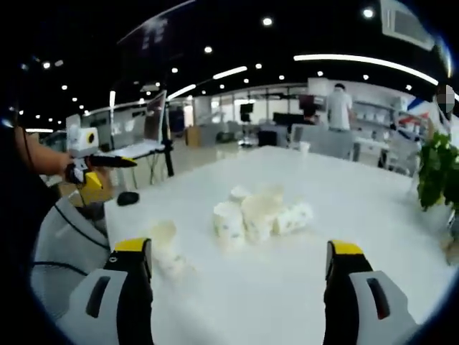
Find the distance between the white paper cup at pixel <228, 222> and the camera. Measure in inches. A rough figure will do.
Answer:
10 in
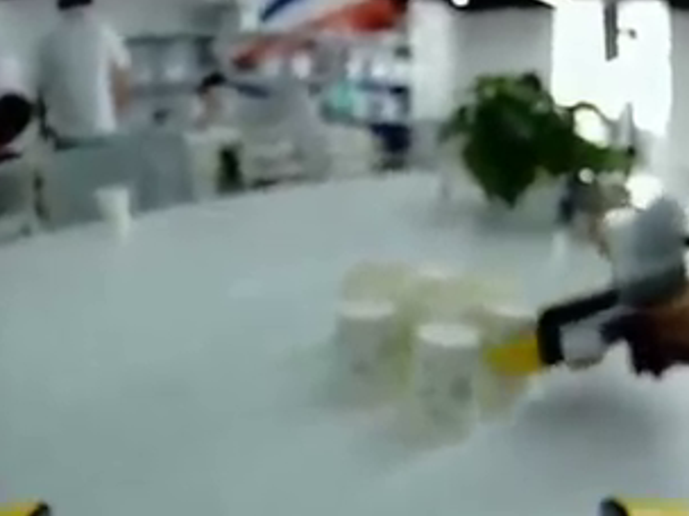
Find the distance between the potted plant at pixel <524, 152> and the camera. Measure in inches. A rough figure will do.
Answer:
32 in
